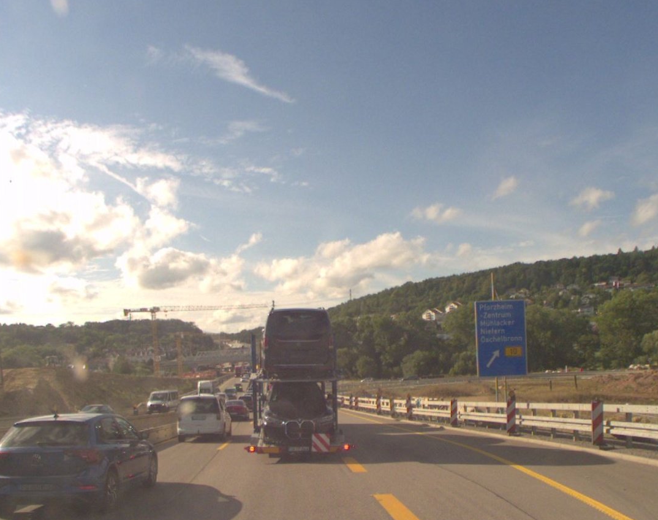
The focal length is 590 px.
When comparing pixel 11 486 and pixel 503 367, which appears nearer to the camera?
pixel 11 486

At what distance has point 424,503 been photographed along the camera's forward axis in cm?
801

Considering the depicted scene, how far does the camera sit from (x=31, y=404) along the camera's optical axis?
48348 millimetres

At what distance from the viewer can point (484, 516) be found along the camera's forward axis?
723 cm

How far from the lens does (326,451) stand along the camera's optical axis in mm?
13618

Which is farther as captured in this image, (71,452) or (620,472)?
(620,472)

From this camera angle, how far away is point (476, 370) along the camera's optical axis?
23706 millimetres

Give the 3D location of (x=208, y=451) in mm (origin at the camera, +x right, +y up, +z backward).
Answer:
(-3756, -5788, -17538)

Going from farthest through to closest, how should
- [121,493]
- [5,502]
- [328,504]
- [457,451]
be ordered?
[457,451] → [121,493] → [328,504] → [5,502]

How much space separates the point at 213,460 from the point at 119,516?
7307 millimetres

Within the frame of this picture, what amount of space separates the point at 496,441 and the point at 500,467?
6.54m

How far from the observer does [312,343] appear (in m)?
14.8

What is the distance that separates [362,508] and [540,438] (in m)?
12.1

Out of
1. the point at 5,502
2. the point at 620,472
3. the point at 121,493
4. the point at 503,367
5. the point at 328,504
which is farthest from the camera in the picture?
the point at 503,367

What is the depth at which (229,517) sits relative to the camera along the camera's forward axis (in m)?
7.25

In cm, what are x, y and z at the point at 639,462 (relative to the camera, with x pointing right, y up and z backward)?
(653, -417, -1242)

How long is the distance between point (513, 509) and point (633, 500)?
1894mm

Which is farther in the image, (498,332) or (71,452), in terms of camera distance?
(498,332)

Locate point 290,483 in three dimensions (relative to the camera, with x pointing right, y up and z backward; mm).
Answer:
(-693, -3993, -10352)

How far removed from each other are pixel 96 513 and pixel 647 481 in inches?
345

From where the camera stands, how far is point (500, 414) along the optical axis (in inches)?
842

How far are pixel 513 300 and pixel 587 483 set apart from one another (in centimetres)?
1495

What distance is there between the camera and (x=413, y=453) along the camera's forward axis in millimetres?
15113
